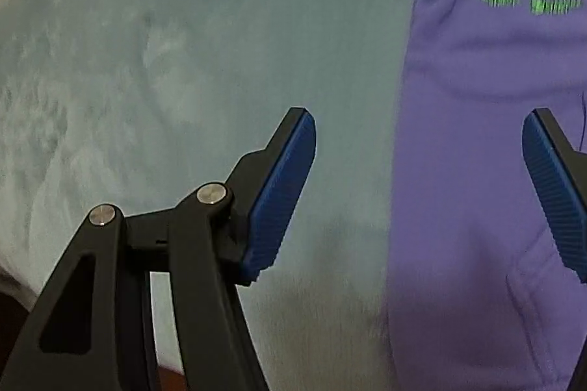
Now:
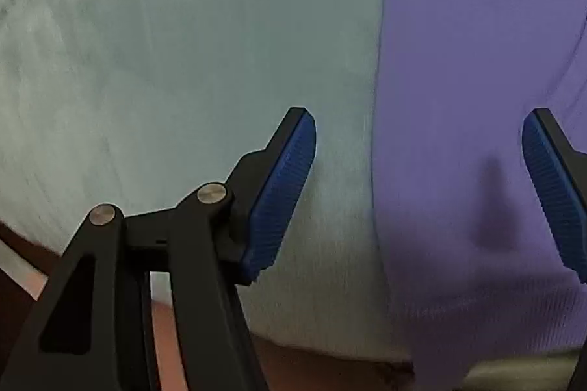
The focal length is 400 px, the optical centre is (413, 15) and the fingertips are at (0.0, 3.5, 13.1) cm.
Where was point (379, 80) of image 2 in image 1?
[391, 235]
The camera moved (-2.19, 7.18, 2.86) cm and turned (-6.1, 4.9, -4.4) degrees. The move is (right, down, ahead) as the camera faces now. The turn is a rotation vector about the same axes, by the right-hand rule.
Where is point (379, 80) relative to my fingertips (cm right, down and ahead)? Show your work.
Match in image 1: (391, 235)
Lens distortion: too large to triangulate
Estimated depth ≈ 18.5 cm
Right of the camera = (x − centre x) × depth ÷ focal length = (379 − 413) × 18.5 ÷ 400 = -1.6 cm
Down from the camera = (y − centre y) × depth ÷ focal length = (80 − 15) × 18.5 ÷ 400 = 3.0 cm
From the fingertips = (right, down, depth) − fingertips = (-1.6, 3.0, 18.5) − (0.0, 3.5, 13.1) = (-1.6, -0.5, 5.4) cm
Between the fingers? no
